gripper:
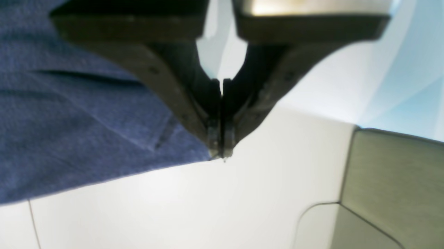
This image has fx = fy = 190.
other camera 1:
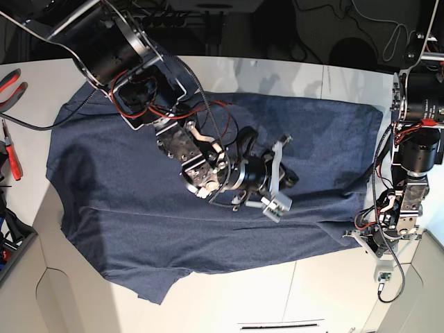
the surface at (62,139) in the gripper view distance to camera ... 6.3 inches
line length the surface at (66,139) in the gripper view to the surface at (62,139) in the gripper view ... 0.1 inches
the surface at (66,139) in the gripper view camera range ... 6.3 inches
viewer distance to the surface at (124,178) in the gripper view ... 7.2 inches
